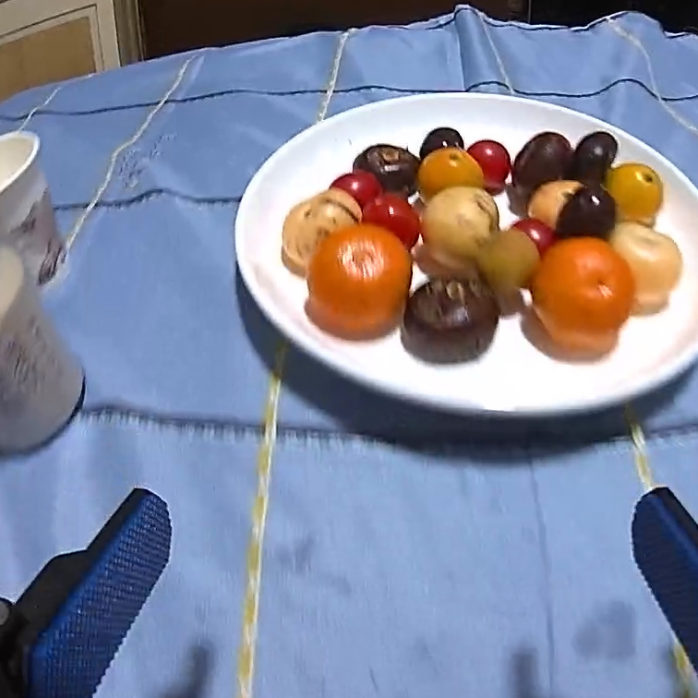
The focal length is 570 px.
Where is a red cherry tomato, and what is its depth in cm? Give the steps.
Location: (390, 210)
Endpoints: (371, 202), (419, 229)
Apparent size = √((419 - 371)² + (229 - 202)²) = 55 px
True size ≈ 2.6 cm
Depth = focal length × true size / apparent size = 570 × 2.6 / 55 = 26.9 cm
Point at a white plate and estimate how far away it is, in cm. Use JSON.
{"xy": [518, 381], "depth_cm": 24.0}
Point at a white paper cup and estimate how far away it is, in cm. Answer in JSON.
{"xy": [0, 202], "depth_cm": 22.7}
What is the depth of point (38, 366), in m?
0.207
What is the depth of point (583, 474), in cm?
21.9
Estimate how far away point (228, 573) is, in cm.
19.3
